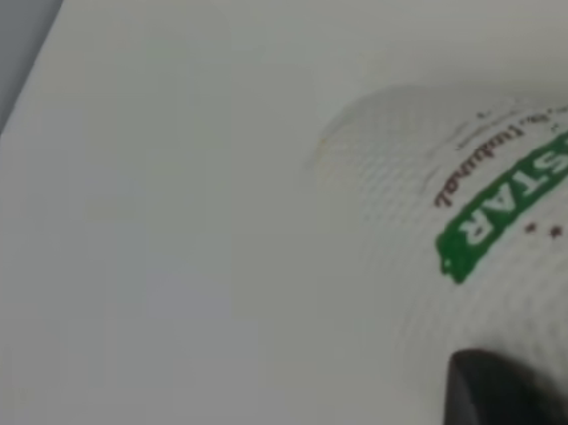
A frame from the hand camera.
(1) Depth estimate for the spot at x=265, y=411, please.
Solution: 28.9cm
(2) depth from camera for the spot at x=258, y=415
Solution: 29.2cm
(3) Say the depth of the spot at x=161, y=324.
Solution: 33.0cm
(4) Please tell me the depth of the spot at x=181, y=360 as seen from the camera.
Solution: 32.2cm
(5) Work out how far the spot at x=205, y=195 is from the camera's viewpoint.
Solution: 30.6cm
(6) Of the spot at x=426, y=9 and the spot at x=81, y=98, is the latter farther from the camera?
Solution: yes
